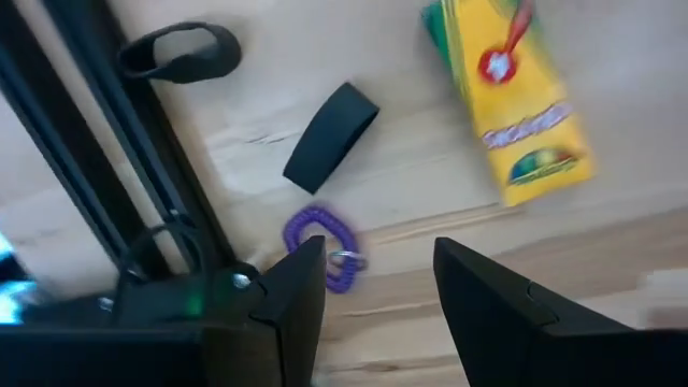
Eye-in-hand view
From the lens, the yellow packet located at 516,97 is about 5.6 inches away.
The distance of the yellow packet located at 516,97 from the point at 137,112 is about 7.2 inches.
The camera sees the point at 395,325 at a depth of 8.8 inches.
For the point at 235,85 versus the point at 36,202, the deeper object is the point at 36,202.
